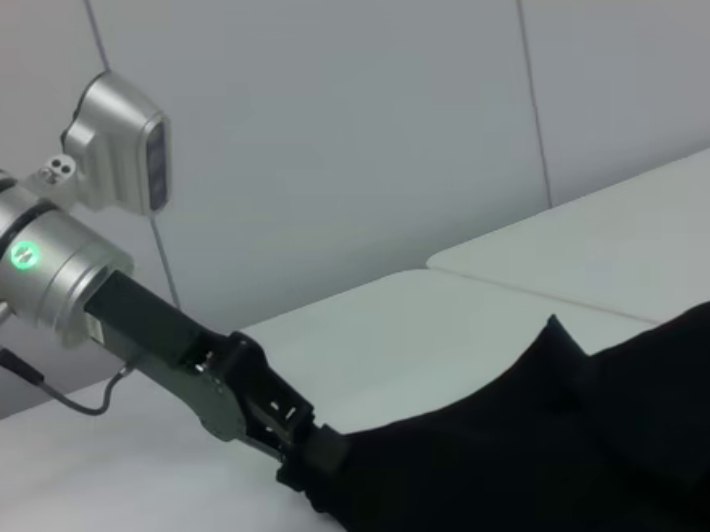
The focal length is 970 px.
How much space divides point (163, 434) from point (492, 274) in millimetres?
315

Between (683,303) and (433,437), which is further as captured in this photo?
(683,303)

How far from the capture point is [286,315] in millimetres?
846

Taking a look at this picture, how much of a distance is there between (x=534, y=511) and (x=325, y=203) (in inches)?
19.13

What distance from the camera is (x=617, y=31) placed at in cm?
99.7

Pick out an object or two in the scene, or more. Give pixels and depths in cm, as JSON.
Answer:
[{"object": "shirt", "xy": [620, 513], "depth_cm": 43.9}]

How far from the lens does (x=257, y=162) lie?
2.817 feet

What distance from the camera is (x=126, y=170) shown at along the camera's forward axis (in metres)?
0.553

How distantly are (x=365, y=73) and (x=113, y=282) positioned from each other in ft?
1.500

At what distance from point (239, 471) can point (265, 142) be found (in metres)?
0.367

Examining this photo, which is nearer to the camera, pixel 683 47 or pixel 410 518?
pixel 410 518

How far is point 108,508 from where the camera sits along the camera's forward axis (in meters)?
0.567

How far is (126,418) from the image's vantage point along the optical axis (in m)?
0.699

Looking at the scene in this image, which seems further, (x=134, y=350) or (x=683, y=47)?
(x=683, y=47)

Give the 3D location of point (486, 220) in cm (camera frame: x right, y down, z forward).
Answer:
(13.0, -4.6, 97.3)

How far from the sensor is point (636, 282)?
0.726m

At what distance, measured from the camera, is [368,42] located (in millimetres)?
883

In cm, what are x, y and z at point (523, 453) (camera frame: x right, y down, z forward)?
(8.7, 9.8, 50.7)
